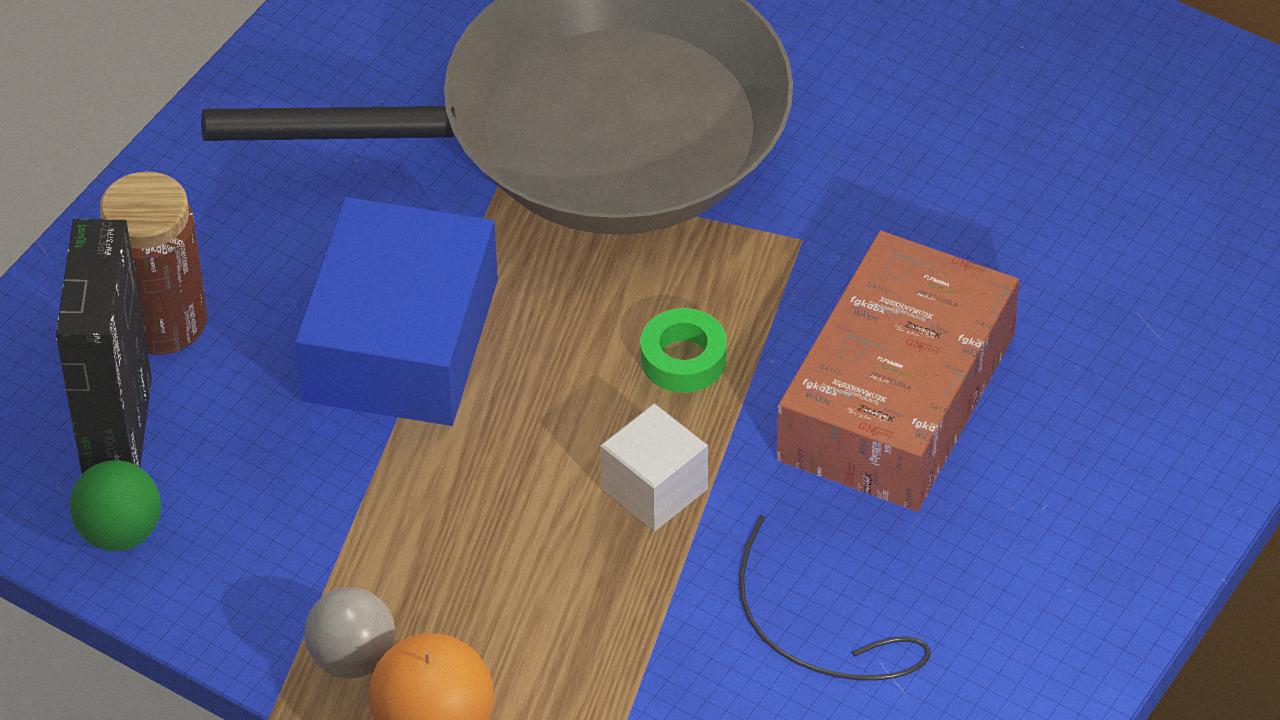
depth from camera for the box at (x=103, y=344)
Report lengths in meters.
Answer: 2.65
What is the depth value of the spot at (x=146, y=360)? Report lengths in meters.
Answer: 2.80
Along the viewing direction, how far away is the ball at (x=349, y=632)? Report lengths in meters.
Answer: 2.63
